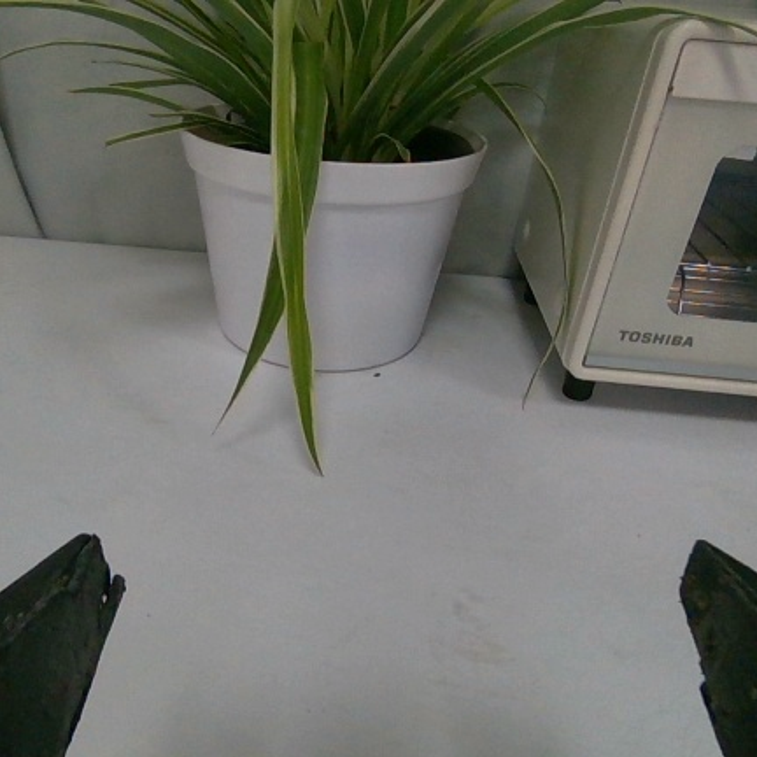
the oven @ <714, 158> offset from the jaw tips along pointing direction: 26.0 centimeters
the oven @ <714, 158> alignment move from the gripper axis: Right by 17.2 centimeters; up by 1.9 centimeters
